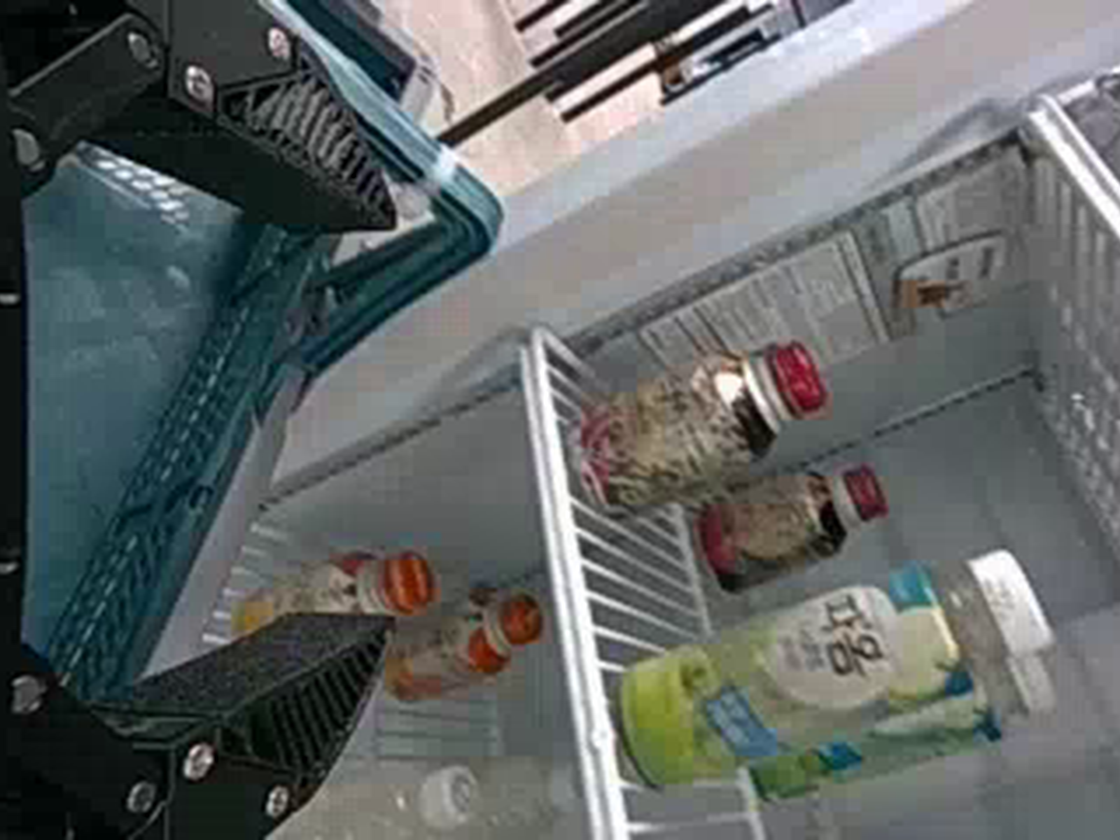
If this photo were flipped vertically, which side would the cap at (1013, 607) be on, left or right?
Right
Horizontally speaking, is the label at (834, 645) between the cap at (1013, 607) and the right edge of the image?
No
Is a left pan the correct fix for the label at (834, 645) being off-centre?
No
